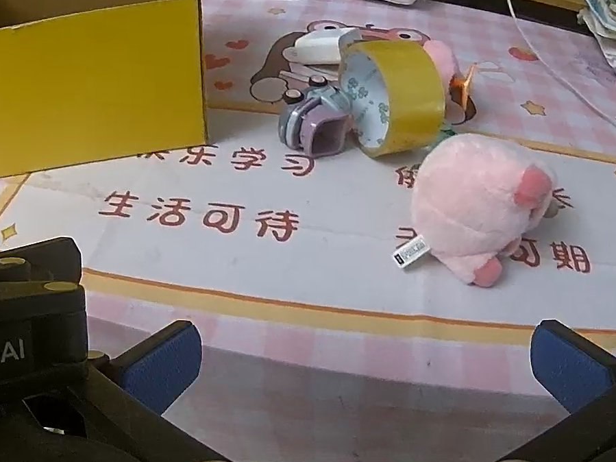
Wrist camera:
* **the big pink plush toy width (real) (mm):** 71
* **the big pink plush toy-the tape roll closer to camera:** big pink plush toy
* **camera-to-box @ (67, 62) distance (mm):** 281
